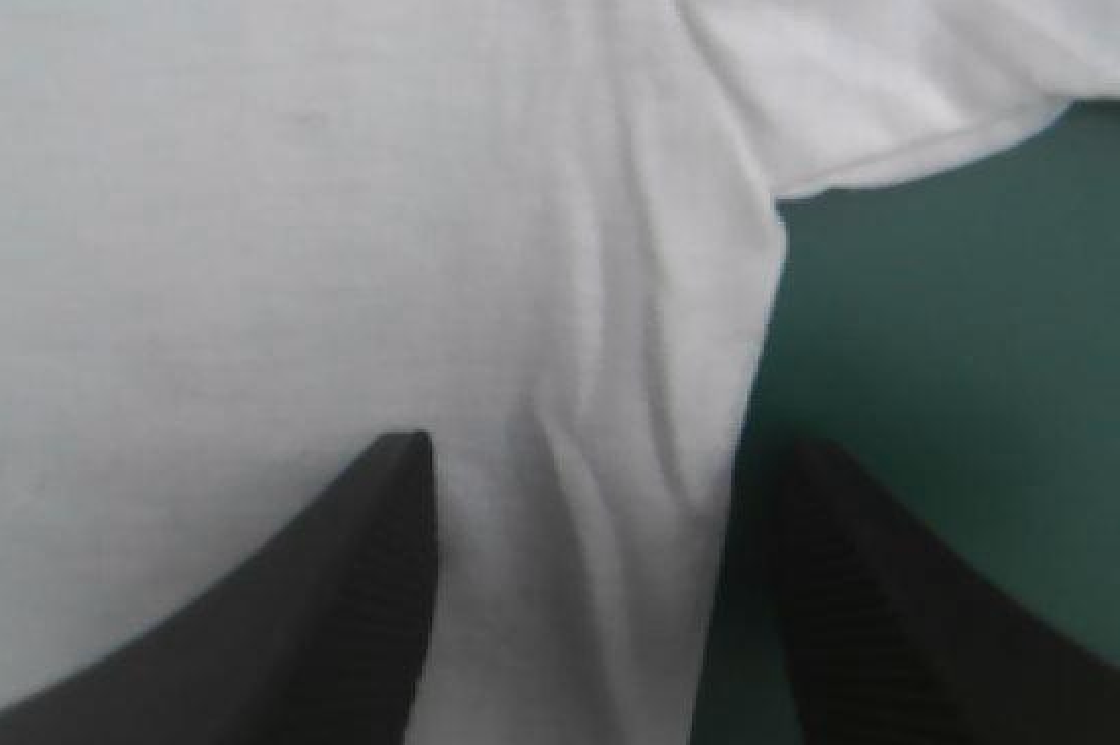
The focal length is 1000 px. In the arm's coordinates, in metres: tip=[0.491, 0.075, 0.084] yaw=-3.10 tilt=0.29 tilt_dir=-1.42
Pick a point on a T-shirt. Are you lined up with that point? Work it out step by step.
T-shirt: at (316, 108)
Going straight down, the gripper lands at: (607, 507)
Offset right in the image ≈ -0.036 m
Offset up in the image ≈ 0.048 m
Image right, in the arm's axes = (cos(yaw), sin(yaw)) = (cos(-3.10), sin(-3.10)) = (-0.999, -0.042)
Image up, in the arm's axes = (-sin(yaw), cos(yaw)) = (0.042, -0.999)
Move = offset right × image right + offset up × image up = -0.036 × (-0.999, -0.042) + 0.048 × (0.042, -0.999) = (0.038, -0.046) m
New position = tip + move = (0.491, 0.075) + (0.038, -0.046) = (0.529, 0.029) m
Length of the move = √(0.038² + (-0.046)²) = 0.060 m
Lined up (within 0.02 m)? 0.060 ≥ 0.02, so no
